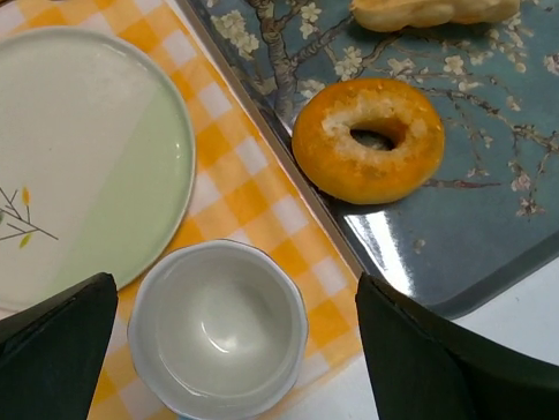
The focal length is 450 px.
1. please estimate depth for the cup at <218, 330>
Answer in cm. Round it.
27
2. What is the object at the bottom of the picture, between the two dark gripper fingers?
A white cup
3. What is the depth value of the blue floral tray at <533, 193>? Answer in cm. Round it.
33
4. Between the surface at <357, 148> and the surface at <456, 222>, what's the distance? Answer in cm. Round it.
9
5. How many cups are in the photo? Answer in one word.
One
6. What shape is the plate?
Round
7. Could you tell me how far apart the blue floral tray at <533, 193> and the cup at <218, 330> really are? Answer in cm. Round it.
24
